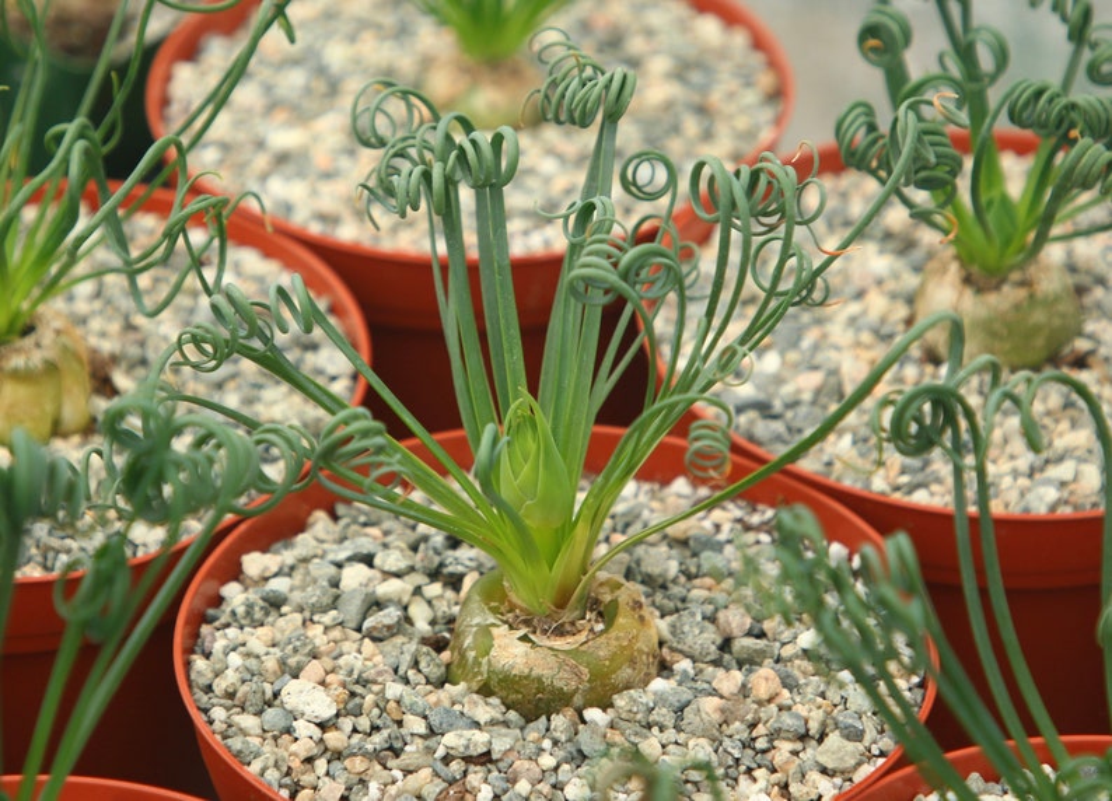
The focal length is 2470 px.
What distance separates the plant crown @ (577,350) from the camera, in metres? Roughly is fine. Just the number. 0.41
What distance separates the terracotta-colored pot @ (1024,556) from the camera, in metres? Roughly is fine. Just the number. 0.46
Compared to 0.08 m, is the plant crown @ (577,350) wider? Yes
